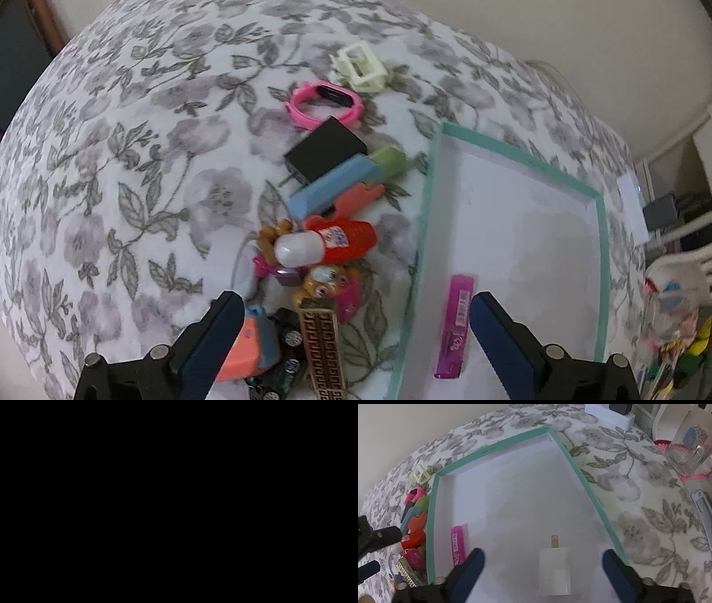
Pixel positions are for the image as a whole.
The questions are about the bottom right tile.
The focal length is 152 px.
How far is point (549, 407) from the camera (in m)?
0.33
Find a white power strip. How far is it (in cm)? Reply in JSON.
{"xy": [610, 411], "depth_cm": 25.3}
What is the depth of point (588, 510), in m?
0.18
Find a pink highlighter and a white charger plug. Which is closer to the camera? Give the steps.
Pink highlighter: pixel (457, 544), depth ≈ 17.6 cm
White charger plug: pixel (555, 571), depth ≈ 11.9 cm
Comparison: 11.9 < 17.6
Closer to the camera: white charger plug
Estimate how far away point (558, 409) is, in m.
0.32
